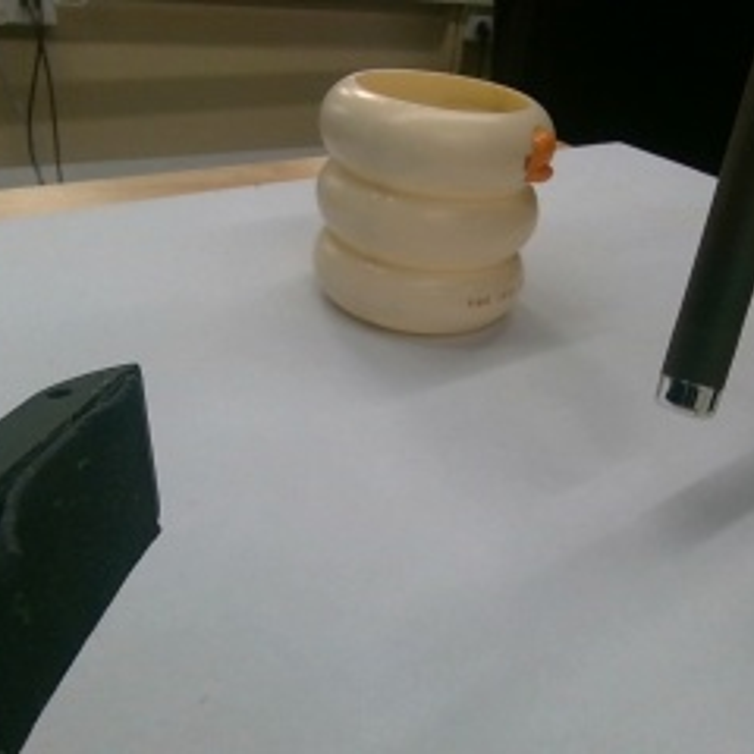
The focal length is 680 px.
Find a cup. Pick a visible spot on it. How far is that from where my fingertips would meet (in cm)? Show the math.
Where the fingertips would meet: pixel (478, 389), depth: about 11.2 cm
Cup: pixel (438, 139), depth: about 26.2 cm
Forward = object depth - fingertip depth = 26.2 - 11.2 = 15.0 cm
Right of the fingertips: about -0.2 cm
Down from the fingertips: about -9.3 cm
Total distance = sqrt(forward^2 + right^2 + down^2) = sqrt(15.0^2 + (-0.2)^2 + (-9.3)^2) = 17.7 cm
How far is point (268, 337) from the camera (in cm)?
29.8
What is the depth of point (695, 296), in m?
0.20
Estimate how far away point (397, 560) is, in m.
0.20
